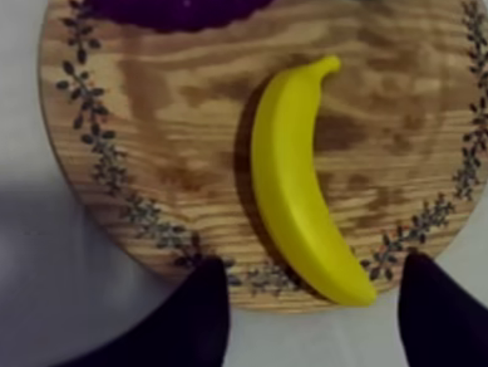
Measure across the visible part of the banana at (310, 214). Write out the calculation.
True size ~ 13.7 cm
Edges: (288, 69), (323, 294)
Size in the image = sqrt((323 - 288)**2 + (294 - 69)**2) = 228 px
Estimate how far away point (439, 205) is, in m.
0.33
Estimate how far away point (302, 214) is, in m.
0.27
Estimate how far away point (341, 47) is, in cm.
33.4
